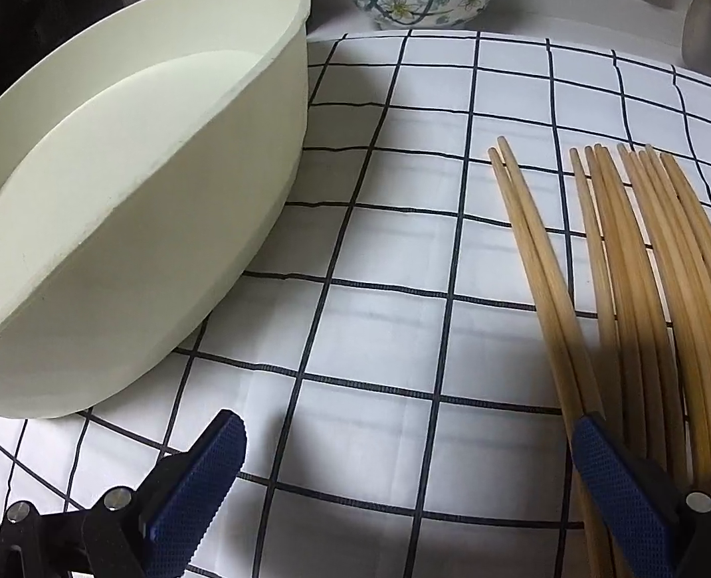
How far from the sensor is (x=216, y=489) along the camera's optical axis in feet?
0.295

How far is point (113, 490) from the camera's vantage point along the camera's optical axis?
0.070 metres

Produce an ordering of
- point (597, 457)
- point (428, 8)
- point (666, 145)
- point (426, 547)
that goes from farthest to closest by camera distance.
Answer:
point (428, 8)
point (666, 145)
point (426, 547)
point (597, 457)

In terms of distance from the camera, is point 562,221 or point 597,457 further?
point 562,221

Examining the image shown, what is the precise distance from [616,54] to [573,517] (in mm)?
274

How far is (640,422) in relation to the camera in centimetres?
10.7

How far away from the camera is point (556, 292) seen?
0.459 ft

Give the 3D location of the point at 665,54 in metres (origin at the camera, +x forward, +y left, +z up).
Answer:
(0.247, -0.274, 0.223)

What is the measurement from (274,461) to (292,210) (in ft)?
0.352

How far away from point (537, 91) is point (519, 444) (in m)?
0.195

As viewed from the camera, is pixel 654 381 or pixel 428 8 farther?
pixel 428 8

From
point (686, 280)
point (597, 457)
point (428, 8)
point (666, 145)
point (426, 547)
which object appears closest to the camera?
point (597, 457)

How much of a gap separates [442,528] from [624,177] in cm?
18.2

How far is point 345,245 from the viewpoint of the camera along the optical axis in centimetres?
16.7

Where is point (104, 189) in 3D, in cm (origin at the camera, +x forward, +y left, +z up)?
(18.1, 13.3, 5.2)

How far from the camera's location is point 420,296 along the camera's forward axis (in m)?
0.150

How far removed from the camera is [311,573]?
10.4 cm

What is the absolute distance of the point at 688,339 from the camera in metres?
0.118

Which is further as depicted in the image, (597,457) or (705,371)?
(705,371)

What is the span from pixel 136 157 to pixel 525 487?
0.762 feet

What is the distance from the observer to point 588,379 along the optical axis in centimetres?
12.1

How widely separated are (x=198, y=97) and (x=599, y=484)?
26.0cm

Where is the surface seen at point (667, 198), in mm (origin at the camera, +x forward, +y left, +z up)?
(155, -152, 47)
